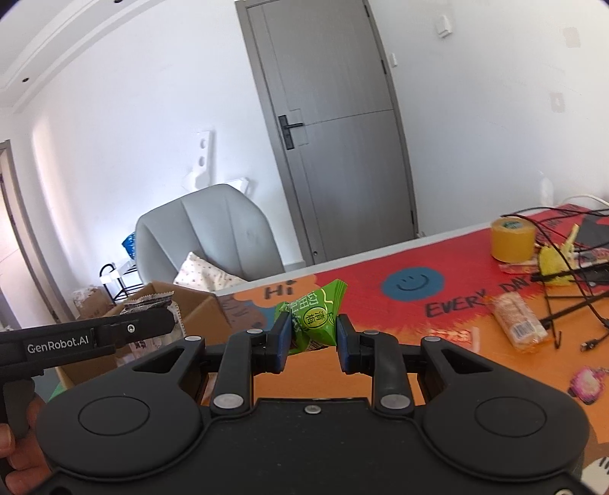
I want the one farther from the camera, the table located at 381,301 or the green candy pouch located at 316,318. The table.
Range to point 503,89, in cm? About 66.4 centimeters.
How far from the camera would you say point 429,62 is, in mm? About 1058 millimeters.
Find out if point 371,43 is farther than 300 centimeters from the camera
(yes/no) No.
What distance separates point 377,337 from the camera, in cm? About 9.6 centimeters.
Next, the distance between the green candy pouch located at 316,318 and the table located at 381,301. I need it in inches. About 10.9 inches.
